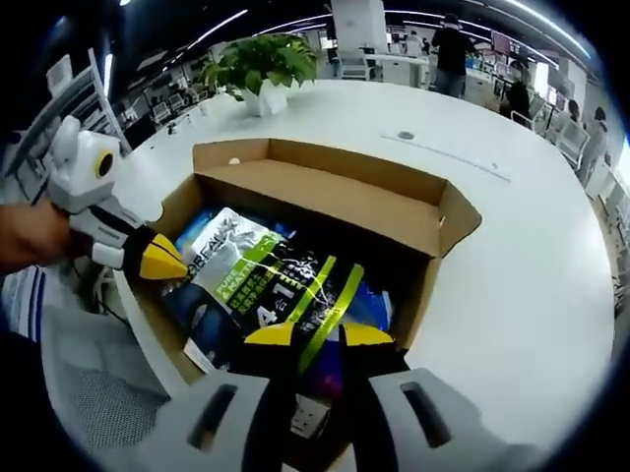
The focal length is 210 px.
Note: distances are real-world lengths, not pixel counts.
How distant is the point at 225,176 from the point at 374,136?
1.053 ft

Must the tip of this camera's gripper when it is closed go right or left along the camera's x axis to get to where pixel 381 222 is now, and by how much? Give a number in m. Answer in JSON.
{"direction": "right", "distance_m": 0.040}

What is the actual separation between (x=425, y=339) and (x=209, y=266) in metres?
0.211

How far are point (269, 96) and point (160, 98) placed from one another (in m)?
6.452

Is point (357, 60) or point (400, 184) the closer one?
point (400, 184)

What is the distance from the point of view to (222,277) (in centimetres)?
15.6

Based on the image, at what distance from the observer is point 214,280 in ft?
0.511

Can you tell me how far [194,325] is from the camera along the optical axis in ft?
0.436

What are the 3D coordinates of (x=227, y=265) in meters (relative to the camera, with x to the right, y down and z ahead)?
(-0.074, 0.028, 0.164)

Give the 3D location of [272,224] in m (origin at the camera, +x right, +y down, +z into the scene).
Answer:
(-0.040, -0.007, 0.189)

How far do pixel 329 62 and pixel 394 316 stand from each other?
17.344 feet

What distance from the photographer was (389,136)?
39.3 centimetres

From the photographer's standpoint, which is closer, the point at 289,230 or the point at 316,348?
the point at 316,348

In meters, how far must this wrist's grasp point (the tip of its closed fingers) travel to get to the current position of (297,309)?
0.024

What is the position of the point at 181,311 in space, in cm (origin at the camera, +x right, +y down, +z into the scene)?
(-11.5, 6.8, 14.2)

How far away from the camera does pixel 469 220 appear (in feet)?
0.370

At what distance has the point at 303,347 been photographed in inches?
4.43

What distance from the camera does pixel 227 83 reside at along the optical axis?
46.7 centimetres

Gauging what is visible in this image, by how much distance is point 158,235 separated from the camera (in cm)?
16.4

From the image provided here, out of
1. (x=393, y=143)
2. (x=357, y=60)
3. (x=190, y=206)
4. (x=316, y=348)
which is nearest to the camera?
(x=316, y=348)

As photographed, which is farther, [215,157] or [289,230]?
[215,157]

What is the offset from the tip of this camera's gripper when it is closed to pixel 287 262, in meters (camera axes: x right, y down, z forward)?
(-0.032, -0.033, 0.029)

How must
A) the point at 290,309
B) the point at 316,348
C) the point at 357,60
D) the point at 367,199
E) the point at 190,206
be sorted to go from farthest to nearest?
the point at 357,60
the point at 190,206
the point at 367,199
the point at 290,309
the point at 316,348

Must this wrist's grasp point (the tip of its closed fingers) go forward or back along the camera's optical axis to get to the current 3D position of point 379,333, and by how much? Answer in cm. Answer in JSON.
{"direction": "back", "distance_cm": 3.5}

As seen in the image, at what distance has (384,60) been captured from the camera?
2.023m

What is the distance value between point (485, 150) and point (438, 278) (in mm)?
383
